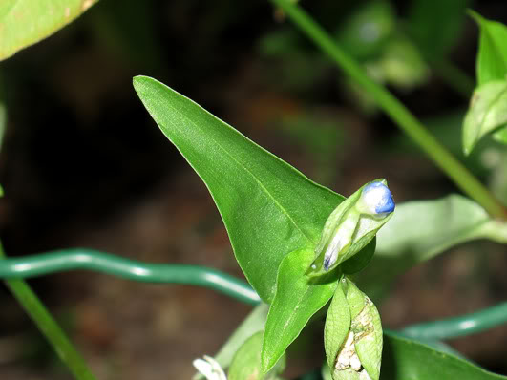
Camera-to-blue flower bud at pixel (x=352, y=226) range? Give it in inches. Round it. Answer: 9
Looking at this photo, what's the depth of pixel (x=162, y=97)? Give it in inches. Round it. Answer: 9
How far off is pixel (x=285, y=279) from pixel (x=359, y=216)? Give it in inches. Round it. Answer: 1
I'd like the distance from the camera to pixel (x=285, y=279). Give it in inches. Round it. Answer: 9
